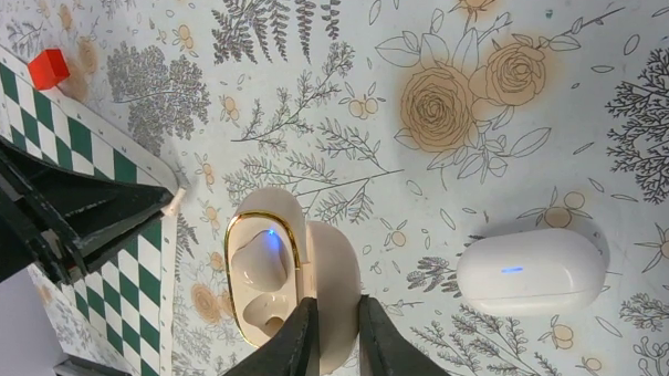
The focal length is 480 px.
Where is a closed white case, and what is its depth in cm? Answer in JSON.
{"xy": [532, 271], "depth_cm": 21.0}
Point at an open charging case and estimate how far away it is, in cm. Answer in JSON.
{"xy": [268, 274], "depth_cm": 14.4}
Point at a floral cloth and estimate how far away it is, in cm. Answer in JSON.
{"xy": [643, 85], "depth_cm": 18.1}
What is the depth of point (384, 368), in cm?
8.6
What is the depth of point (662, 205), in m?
0.192
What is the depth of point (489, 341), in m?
0.265
